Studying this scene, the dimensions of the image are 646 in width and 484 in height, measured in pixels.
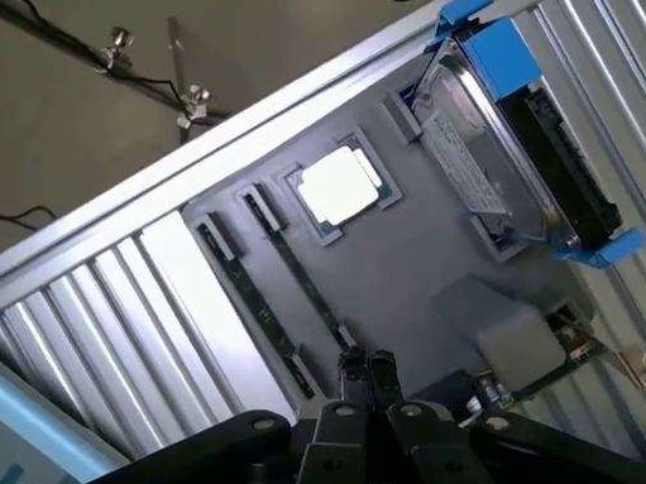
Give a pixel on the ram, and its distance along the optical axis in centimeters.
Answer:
[583, 350], 26.5 centimeters

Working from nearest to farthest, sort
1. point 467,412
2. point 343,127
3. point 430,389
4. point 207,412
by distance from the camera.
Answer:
point 467,412 → point 430,389 → point 343,127 → point 207,412

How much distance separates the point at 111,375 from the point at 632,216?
15.22 inches

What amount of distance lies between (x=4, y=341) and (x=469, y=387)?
1.076 feet

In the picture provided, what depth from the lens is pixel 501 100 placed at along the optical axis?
0.613ft

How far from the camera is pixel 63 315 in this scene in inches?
14.55

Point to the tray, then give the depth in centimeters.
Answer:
[427,248], 33.8 centimeters

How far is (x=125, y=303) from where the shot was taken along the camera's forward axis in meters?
0.361

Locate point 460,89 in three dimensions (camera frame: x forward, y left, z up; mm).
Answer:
(198, -56, 62)

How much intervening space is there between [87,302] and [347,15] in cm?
102.6

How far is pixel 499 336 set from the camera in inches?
8.06

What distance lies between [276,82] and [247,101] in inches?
3.29

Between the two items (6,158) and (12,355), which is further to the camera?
(6,158)

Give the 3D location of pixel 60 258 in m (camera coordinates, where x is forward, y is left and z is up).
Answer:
(0.360, 0.190, -0.012)

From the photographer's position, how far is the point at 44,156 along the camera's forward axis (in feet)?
4.023

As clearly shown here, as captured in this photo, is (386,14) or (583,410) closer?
(583,410)

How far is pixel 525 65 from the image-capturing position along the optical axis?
182mm

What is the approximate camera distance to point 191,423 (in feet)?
1.197

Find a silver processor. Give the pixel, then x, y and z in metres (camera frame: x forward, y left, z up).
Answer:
[344,186], at (0.324, -0.014, 0.036)

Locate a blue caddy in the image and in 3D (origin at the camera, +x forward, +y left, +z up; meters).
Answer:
[505,58], at (0.182, -0.068, 0.068)

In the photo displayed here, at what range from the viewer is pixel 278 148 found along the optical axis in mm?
341
